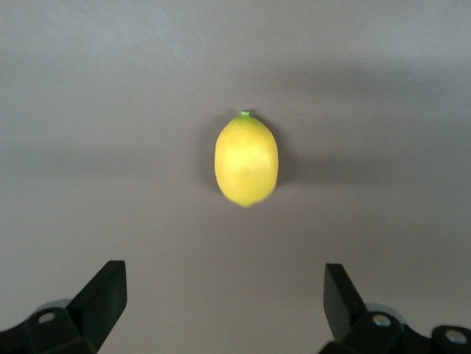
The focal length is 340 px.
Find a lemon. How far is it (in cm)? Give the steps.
Pixel: (247, 156)
Edge pixels: (246, 110), (246, 206)
Size in the image = 206 - 110 = 96 px
Real size ≈ 9.5 cm
Distance from the camera = focal length * real size / size in the image = 340 * 9.5 / 96 = 33.6 cm
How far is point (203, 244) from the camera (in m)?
0.394
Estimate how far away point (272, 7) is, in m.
0.326
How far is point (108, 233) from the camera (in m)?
0.390
